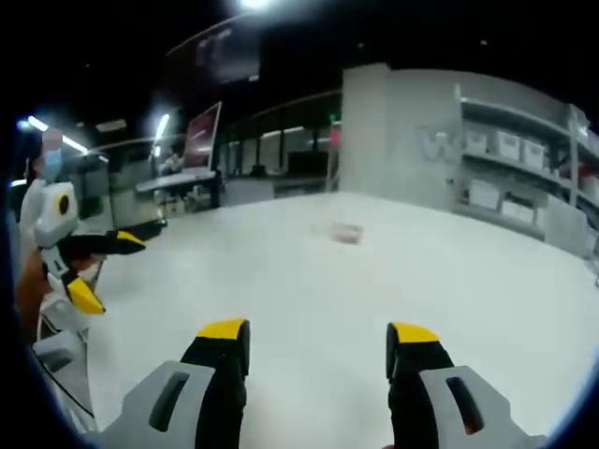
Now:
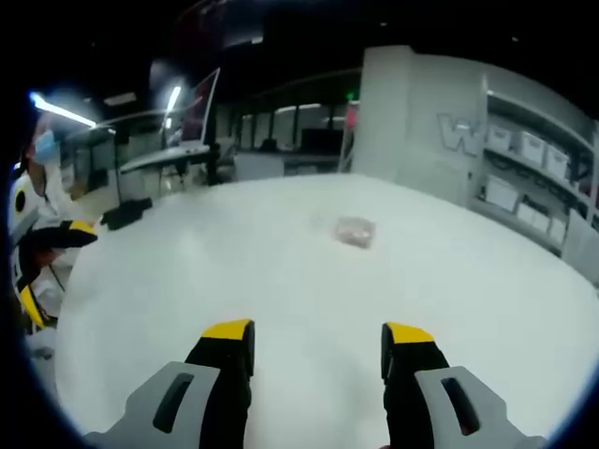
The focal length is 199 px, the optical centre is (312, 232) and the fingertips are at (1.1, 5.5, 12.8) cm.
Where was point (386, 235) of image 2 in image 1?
[372, 237]
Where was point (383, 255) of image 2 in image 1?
[373, 257]
